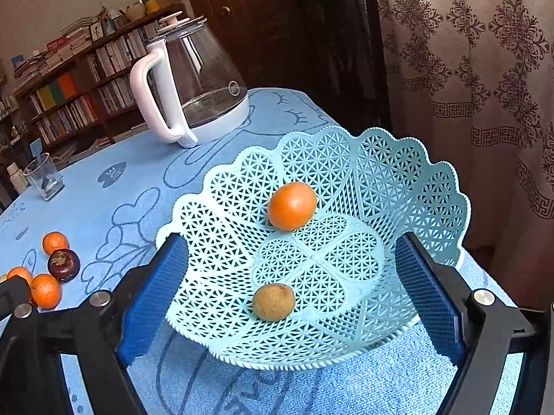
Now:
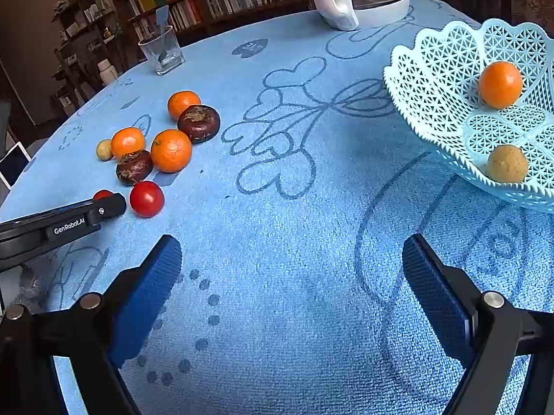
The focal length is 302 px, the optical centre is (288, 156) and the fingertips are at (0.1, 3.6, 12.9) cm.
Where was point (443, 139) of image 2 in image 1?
[226, 277]
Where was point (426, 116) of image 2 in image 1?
[211, 258]
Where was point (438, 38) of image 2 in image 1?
[230, 171]
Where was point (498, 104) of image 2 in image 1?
[291, 227]
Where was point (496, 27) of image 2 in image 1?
[295, 140]
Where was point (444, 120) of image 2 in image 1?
[233, 255]
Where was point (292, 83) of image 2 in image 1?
[131, 220]
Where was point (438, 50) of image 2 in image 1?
[231, 183]
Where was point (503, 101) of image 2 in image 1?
[294, 223]
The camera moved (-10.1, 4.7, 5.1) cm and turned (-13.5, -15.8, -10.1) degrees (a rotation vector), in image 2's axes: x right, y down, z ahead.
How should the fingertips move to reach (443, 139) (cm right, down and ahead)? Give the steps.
Match in image 1: (226, 277)
Lens distortion: too large to triangulate
Estimated depth ~ 18.4 cm
Right of the camera ~ 10.4 cm
Down from the camera ~ -1.2 cm
From the fingertips = (right, down, depth) - fingertips = (10.4, -1.2, 18.4) - (0.1, 3.6, 12.9) = (10.3, -4.8, 5.5) cm
Is that point where the fingertips would close? no
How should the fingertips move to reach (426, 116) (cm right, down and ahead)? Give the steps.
Match in image 1: (211, 258)
Lens distortion: too large to triangulate
Estimated depth ~ 19.4 cm
Right of the camera ~ 9.6 cm
Down from the camera ~ -2.8 cm
From the fingertips = (right, down, depth) - fingertips = (9.6, -2.8, 19.4) - (0.1, 3.6, 12.9) = (9.5, -6.4, 6.5) cm
Is that point where the fingertips would close? no
